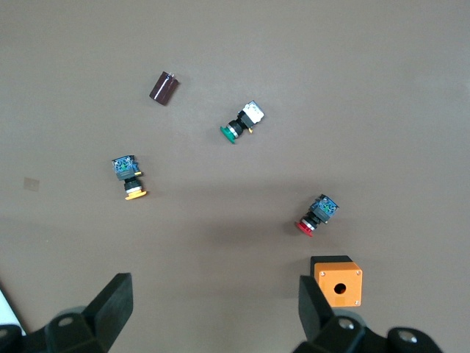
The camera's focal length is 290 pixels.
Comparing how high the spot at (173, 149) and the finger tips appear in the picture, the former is higher.
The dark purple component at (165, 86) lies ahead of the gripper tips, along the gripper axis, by 35.4 cm.
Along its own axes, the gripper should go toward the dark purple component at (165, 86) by 11.0 cm to the left and 17.9 cm up.
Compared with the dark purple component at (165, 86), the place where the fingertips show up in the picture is lower.
